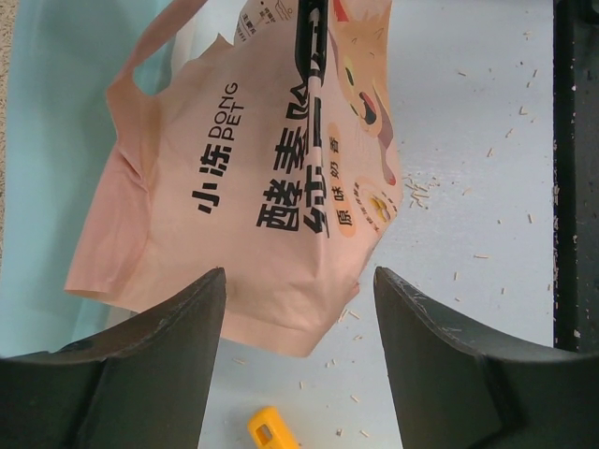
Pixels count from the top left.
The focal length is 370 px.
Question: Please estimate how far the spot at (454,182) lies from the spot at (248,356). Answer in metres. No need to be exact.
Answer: approx 0.23 meters

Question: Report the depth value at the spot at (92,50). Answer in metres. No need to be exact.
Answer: About 0.20 meters from the camera.

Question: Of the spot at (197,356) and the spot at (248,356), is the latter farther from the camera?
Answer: yes

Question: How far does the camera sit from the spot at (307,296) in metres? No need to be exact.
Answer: Around 0.15 meters.

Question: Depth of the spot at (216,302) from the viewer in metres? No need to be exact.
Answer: 0.14 meters from the camera.

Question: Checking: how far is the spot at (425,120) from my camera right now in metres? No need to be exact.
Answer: About 0.33 meters.

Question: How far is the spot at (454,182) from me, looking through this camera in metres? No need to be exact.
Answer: Maybe 0.32 meters.

